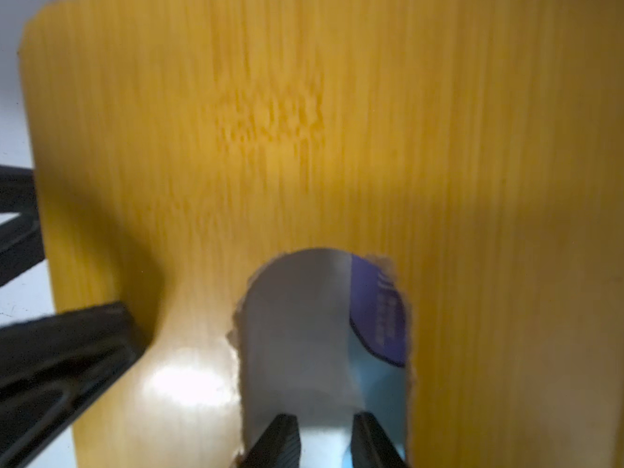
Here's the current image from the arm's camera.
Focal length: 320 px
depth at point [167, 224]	8.5 centimeters.
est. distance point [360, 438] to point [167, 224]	6.8 centimeters.
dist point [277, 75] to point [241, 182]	2.5 centimeters.
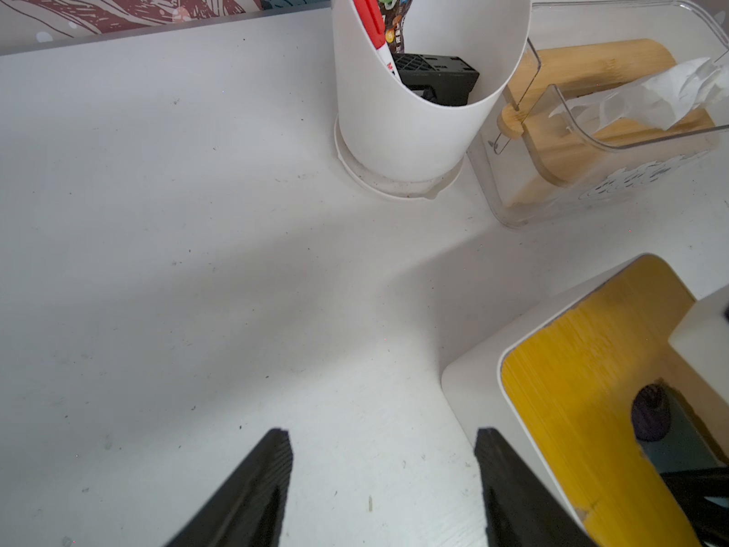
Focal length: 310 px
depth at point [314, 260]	24.7 centimeters.
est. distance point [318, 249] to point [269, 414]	11.6 centimeters.
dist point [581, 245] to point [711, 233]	15.8 centimeters.
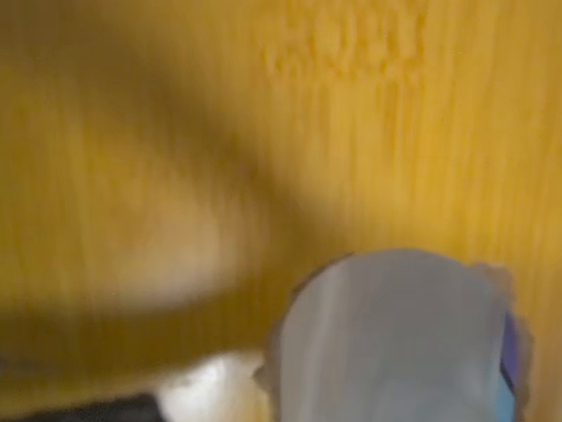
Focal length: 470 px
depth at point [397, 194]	7.8 centimeters.
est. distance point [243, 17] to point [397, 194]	3.5 centimeters.
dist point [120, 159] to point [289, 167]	2.6 centimeters.
